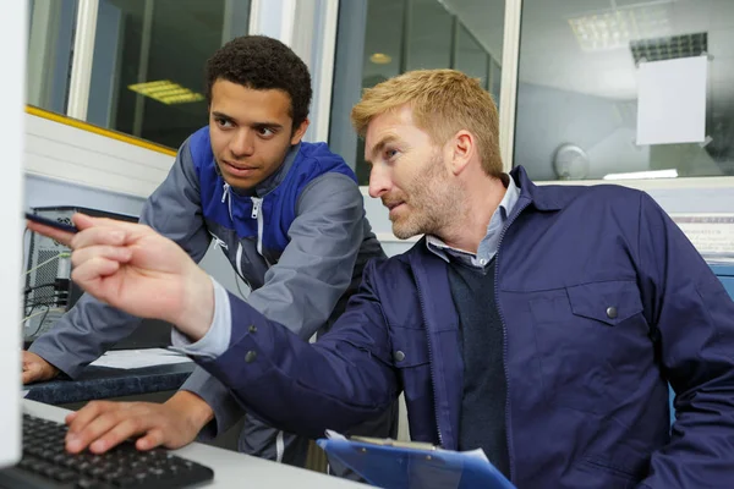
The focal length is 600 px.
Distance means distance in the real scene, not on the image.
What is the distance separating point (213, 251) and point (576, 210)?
140 cm

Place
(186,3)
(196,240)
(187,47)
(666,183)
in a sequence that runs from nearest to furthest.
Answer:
(196,240) → (666,183) → (186,3) → (187,47)

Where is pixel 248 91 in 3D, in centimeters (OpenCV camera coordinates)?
(-24, -31, 121)

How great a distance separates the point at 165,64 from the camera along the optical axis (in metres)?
5.05

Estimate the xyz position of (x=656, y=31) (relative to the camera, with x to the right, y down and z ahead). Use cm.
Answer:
(97, -72, 200)

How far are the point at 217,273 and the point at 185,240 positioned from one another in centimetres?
74

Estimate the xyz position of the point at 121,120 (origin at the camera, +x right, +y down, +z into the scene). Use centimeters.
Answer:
(-82, -42, 201)

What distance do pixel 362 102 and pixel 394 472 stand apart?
2.56 feet

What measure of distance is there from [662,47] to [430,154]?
1.27 m

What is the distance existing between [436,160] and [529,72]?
1212 millimetres

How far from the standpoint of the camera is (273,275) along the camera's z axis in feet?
3.31

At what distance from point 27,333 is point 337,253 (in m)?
0.76

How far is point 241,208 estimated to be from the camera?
1307 millimetres

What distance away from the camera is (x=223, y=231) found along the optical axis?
1.38 metres

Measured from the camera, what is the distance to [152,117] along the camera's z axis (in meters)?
2.77

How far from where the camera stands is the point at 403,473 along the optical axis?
647 mm

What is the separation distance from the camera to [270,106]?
1.21m

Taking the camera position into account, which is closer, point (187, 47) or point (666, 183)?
point (666, 183)

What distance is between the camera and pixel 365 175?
2.38 m

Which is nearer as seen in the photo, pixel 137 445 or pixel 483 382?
pixel 137 445

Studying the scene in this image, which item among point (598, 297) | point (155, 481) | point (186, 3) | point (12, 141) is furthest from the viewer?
point (186, 3)

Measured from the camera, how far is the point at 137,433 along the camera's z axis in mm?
630

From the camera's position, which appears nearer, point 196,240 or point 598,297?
point 598,297
